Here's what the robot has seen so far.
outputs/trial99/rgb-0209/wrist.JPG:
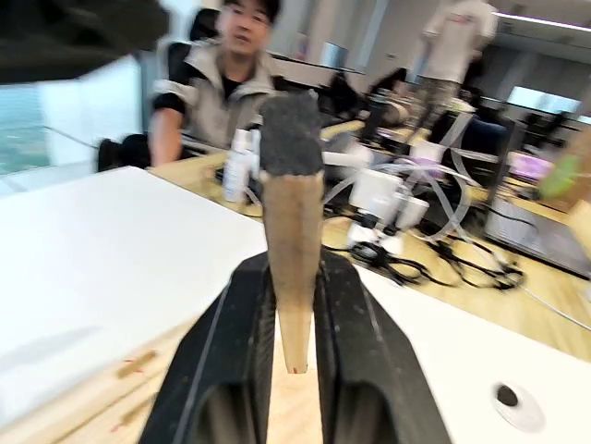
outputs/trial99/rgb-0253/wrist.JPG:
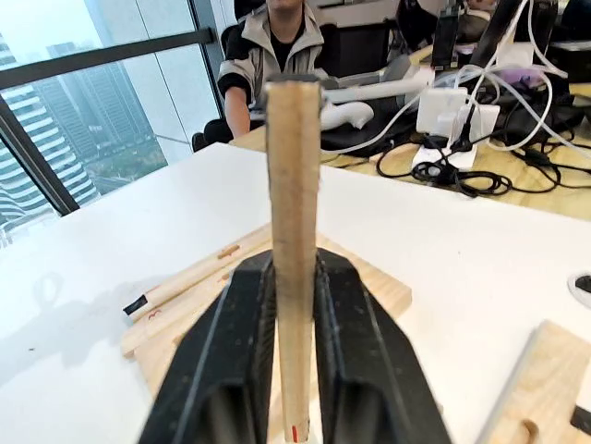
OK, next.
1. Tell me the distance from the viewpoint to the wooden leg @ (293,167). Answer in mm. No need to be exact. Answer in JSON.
{"estimate_mm": 72}
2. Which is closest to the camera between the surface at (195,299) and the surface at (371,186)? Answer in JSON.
{"estimate": "surface at (195,299)"}
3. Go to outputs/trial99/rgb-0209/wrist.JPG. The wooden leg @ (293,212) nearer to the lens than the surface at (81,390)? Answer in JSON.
{"estimate": true}
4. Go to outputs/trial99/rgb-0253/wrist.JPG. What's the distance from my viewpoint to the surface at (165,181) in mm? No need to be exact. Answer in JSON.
{"estimate_mm": 583}
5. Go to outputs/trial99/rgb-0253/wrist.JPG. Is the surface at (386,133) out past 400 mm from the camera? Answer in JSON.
{"estimate": true}
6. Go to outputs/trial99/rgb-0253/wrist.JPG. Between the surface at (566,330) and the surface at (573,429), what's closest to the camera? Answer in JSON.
{"estimate": "surface at (573,429)"}
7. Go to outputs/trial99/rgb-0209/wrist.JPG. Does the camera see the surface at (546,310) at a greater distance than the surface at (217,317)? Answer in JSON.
{"estimate": true}
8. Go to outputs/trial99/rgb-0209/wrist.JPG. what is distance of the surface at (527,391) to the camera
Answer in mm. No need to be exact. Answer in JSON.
{"estimate_mm": 310}
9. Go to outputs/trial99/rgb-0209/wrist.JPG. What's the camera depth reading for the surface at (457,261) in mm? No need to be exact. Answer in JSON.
{"estimate_mm": 529}
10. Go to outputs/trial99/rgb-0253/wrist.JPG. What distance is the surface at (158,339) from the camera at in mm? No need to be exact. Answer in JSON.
{"estimate_mm": 273}
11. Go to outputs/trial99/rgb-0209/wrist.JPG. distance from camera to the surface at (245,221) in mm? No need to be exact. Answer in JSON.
{"estimate_mm": 498}
